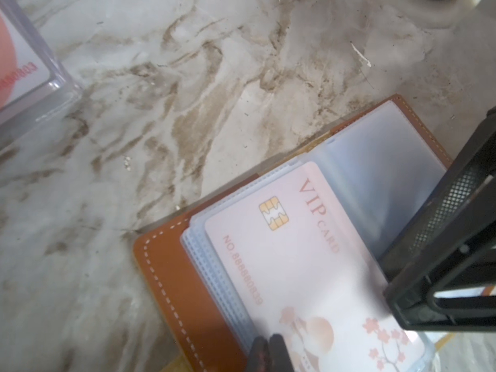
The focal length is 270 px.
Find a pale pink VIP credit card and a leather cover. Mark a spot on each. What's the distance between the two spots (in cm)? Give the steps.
Pale pink VIP credit card: at (301, 265), depth ≈ 10.7 cm
Leather cover: at (204, 337), depth ≈ 9.7 cm
Gap in the image plane ≈ 4.2 cm
Depth gap = 10.7 - 9.7 = 1.0 cm
Distance = √(gap in the image plane² + depth gap²) = √(4.2² + 1.0²) = 4.3 cm
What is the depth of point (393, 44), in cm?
17.6
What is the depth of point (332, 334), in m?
0.103
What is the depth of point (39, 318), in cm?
9.3
